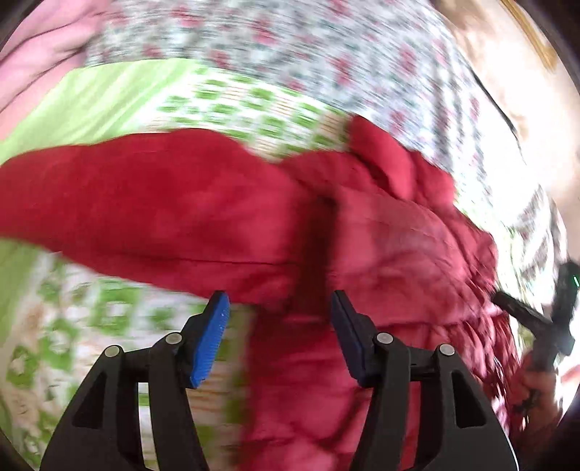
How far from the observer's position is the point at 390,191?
297 mm

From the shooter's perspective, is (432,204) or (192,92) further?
(432,204)

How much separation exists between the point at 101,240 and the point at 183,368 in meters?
0.125

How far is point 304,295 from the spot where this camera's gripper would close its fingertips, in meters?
0.031

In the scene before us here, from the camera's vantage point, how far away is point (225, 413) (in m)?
0.117

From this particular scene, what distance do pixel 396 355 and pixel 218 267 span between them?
0.119 m

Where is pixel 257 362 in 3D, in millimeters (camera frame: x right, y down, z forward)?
(-15, 85, 136)

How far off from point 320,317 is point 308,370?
3.9cm

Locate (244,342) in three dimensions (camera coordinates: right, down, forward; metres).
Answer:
(-0.026, 0.080, 0.154)

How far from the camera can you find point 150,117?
0.240m

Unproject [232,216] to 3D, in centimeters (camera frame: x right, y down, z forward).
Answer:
(-3.3, -1.4, 15.2)

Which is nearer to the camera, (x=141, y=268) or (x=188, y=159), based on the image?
(x=141, y=268)

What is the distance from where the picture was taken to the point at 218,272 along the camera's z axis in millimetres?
146

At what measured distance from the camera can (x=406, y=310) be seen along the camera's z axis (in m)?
0.163

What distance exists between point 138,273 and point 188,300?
0.143 ft

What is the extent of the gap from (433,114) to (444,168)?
145 mm

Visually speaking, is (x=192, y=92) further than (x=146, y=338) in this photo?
Yes

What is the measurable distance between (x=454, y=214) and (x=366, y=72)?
1.018 ft

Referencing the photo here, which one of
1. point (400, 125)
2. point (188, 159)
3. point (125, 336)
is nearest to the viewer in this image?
point (125, 336)

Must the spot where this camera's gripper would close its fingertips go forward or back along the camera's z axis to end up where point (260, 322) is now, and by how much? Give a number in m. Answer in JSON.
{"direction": "forward", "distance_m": 0.032}

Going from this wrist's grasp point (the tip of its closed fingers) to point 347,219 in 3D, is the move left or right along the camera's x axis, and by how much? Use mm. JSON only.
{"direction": "right", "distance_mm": 53}

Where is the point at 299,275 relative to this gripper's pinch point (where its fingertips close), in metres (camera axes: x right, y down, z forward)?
(0.015, -0.007, 0.029)

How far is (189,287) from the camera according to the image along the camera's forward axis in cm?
14.7

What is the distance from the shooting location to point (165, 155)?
15.7 cm

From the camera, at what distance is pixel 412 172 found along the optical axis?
318mm

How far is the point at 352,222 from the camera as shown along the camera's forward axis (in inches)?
6.66

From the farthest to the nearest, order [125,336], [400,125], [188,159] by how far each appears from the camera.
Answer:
[400,125], [188,159], [125,336]
